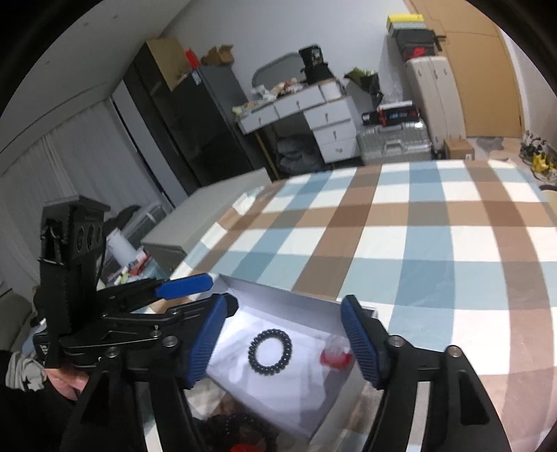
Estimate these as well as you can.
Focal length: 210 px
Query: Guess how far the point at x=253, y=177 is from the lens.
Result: 60.0 cm
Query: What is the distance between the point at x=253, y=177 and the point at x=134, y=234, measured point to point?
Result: 130.1 cm
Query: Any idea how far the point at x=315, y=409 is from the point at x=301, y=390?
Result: 2.3 cm
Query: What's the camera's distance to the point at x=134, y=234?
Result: 134.6 cm
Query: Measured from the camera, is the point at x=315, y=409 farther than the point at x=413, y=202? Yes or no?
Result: no
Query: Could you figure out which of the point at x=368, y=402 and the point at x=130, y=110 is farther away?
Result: the point at x=130, y=110
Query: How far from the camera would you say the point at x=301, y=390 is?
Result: 15.4 cm
